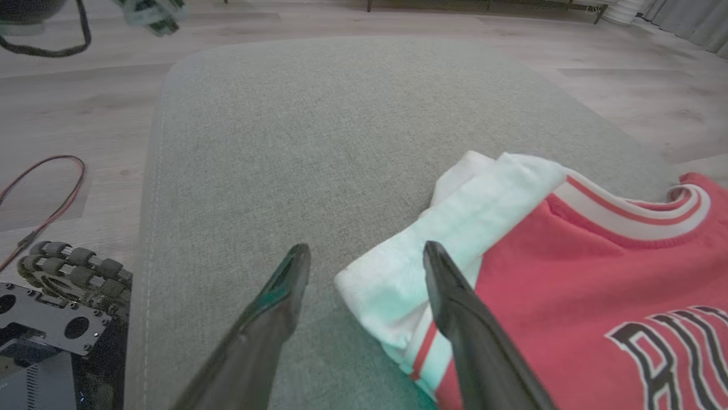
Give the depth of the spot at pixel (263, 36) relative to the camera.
134.8 centimetres
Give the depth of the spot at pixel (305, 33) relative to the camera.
141.6 centimetres
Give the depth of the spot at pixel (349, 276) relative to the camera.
12.5 centimetres
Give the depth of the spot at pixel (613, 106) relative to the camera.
126.8 centimetres
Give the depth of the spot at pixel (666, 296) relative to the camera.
14.6 centimetres
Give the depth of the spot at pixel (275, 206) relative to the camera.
19.1 centimetres
